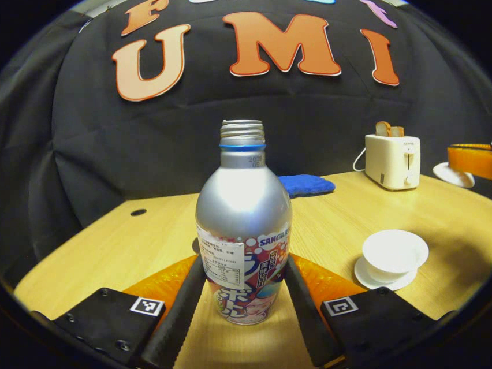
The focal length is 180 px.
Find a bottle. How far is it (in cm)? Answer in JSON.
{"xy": [244, 205], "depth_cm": 9.3}
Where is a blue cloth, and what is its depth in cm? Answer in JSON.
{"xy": [303, 185], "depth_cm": 49.1}
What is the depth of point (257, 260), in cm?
9.5
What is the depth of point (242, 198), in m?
0.09
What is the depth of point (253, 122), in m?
0.10
